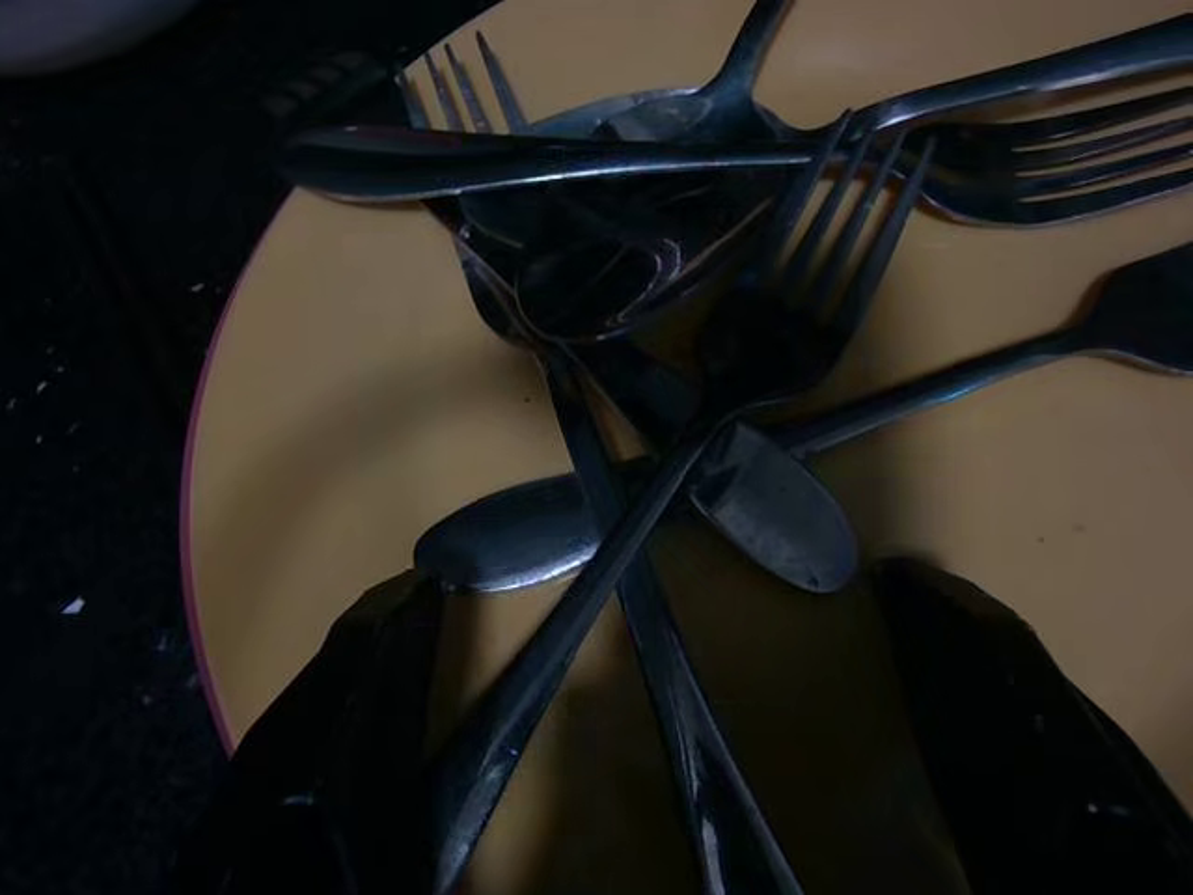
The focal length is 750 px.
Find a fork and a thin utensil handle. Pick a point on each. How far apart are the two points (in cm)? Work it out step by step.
Fork: at (739, 856), depth ≈ 8.3 cm
Thin utensil handle: at (809, 437), depth ≈ 10.7 cm
Difference across the image ≈ 4.9 cm
Depth difference = 10.7 - 8.3 = 2.4 cm
Straight-line distance = √(difference across the image² + depth difference²) = √(4.9² + 2.4²) = 5.5 cm
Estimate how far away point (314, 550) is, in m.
0.113
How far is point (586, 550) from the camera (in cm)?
10.5
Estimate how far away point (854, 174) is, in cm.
11.6
